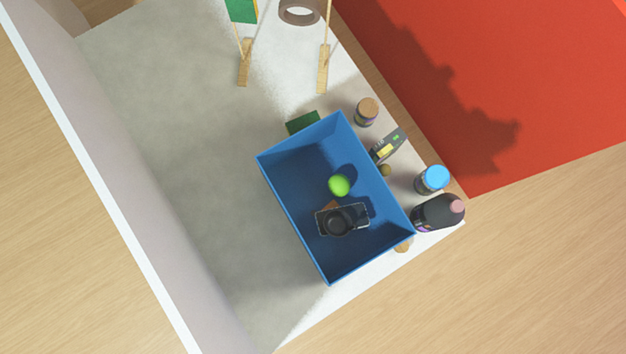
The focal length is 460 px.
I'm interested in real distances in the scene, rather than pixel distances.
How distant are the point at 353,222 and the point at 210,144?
0.502 m

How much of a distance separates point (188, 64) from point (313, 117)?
43.9 centimetres

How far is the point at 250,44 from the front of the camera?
1.464 meters

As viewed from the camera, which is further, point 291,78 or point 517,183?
point 517,183

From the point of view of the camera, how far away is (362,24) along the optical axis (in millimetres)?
2107

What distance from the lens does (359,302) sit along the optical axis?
2.047 m

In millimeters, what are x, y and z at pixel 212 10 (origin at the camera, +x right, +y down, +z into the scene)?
(-328, -542, 1495)

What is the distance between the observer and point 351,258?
53.44 inches

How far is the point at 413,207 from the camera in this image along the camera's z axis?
1.392 meters

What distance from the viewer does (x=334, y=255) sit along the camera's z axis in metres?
1.358

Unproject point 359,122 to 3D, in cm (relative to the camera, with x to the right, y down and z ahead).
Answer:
(14.2, -16.4, 139.3)

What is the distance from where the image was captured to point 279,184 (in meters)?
1.393

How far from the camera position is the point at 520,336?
203.5cm

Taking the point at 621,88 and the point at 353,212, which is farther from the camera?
the point at 353,212

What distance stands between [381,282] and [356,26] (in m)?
1.201

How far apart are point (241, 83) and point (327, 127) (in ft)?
1.097

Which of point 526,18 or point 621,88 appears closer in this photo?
point 621,88
